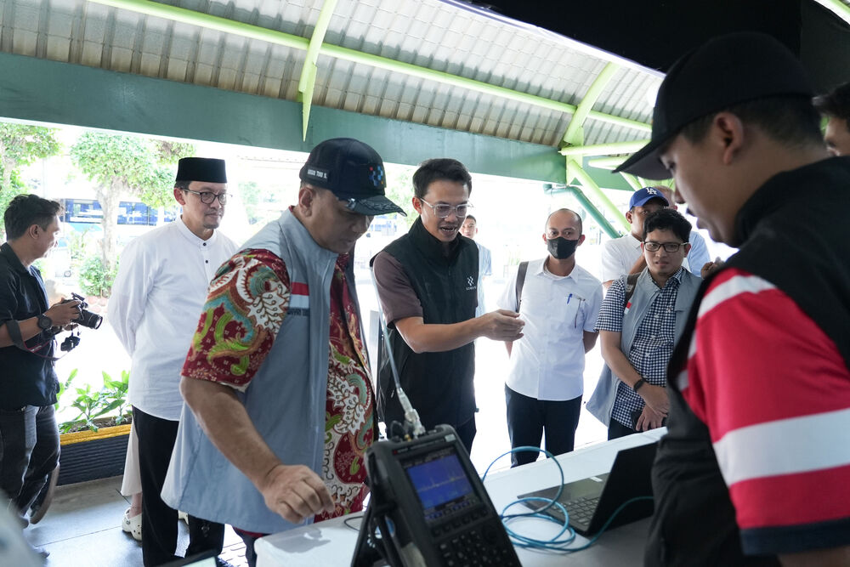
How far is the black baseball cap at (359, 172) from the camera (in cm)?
144.0
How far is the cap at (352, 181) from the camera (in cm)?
144.0
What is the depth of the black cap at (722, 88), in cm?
86.1
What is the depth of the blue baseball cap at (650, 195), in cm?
300.0
